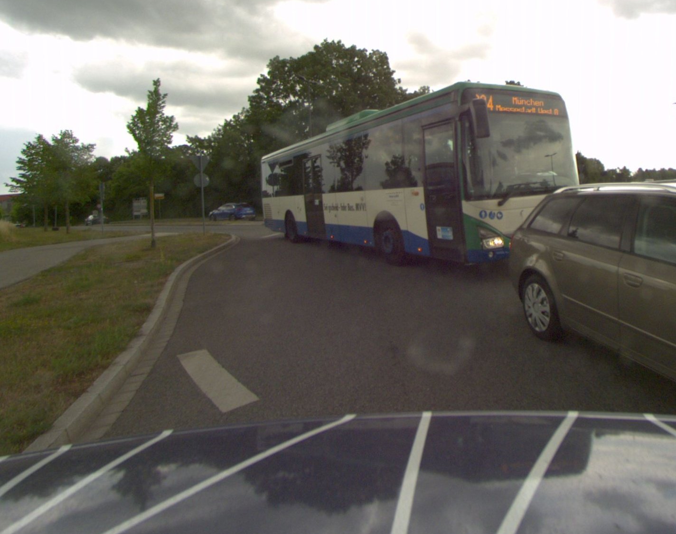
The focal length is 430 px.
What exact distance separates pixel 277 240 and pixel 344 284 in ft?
29.9

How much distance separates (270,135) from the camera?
1650 inches

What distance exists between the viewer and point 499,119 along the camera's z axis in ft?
19.7

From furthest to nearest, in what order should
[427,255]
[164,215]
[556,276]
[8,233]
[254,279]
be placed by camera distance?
[164,215] > [8,233] > [254,279] > [427,255] > [556,276]

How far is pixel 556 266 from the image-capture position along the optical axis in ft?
11.2

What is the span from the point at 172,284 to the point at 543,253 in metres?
7.28

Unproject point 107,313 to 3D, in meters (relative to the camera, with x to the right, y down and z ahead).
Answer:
(-3.13, 0.57, 7.10)

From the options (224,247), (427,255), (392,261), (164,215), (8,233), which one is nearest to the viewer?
(427,255)

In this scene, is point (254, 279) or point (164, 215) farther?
point (164, 215)

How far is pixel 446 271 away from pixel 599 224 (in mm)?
4865

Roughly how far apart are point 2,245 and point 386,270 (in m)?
20.0

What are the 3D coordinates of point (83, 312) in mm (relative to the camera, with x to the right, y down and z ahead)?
(-3548, 574, 7351)

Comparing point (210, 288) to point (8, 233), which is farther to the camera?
point (8, 233)

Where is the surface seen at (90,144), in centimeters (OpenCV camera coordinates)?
(-1442, -757, 2873)

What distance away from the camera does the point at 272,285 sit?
8.45 meters

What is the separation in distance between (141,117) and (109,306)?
893 cm

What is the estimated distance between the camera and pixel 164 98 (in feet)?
47.4

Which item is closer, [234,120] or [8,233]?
[8,233]

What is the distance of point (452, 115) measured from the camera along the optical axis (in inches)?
230

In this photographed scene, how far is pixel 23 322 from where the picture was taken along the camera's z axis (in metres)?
7.00

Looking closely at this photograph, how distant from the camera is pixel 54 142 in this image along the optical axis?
91.4 ft

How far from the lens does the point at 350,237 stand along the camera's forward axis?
9752 millimetres

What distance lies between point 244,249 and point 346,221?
5734 mm
